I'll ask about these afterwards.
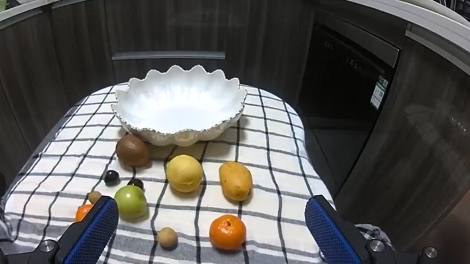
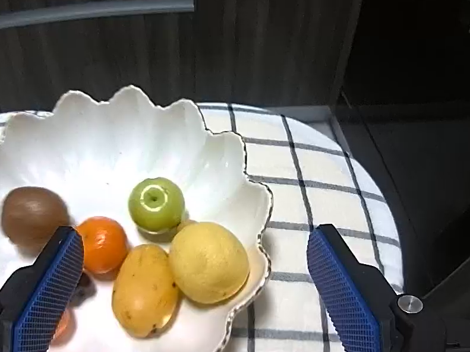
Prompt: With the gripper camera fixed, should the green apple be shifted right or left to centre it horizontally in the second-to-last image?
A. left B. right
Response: B

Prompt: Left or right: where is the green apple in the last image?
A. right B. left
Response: B

